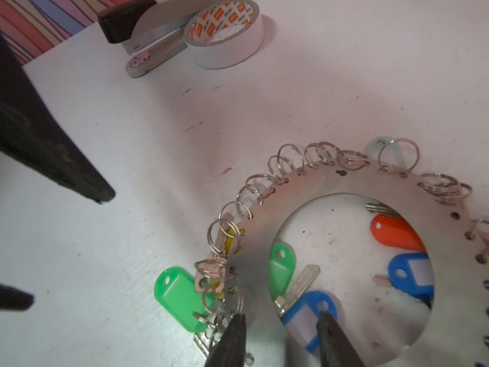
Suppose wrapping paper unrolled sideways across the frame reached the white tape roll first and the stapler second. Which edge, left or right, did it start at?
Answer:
Right.
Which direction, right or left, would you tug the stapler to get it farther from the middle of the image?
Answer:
Left.
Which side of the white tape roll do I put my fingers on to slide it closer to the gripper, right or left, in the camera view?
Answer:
Left.
